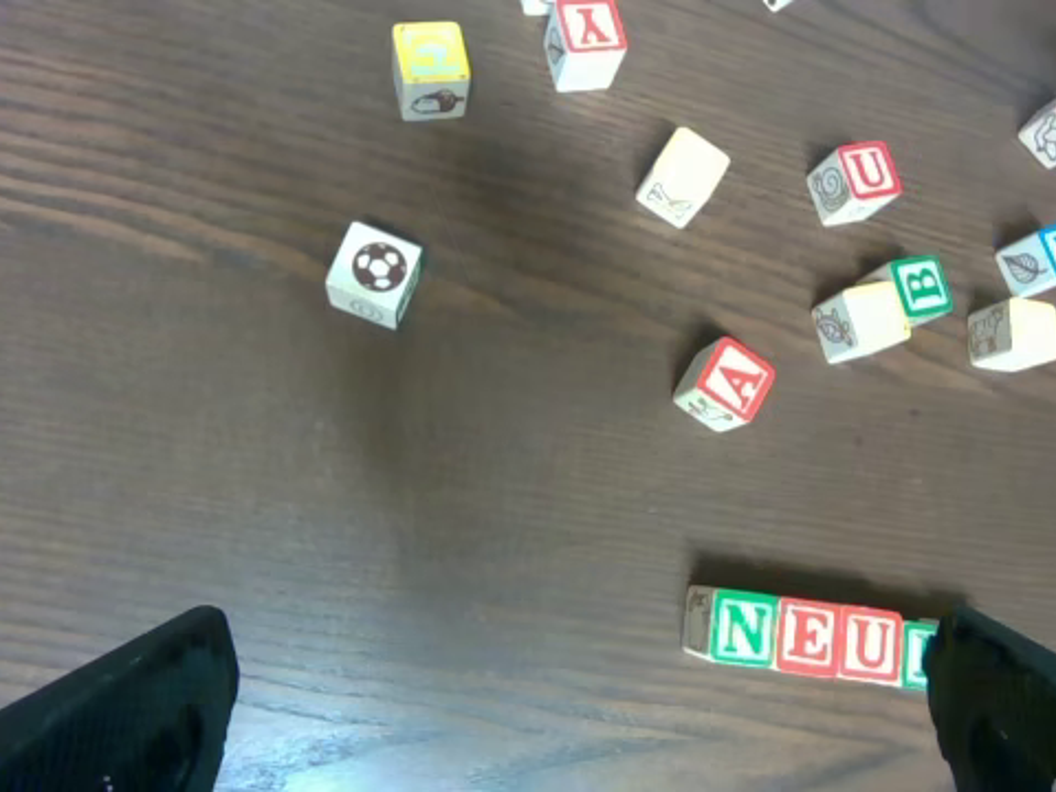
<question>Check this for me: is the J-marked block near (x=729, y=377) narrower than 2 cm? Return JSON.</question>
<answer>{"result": false}</answer>
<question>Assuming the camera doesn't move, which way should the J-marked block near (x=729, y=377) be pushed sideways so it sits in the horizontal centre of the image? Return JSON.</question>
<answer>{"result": "left"}</answer>
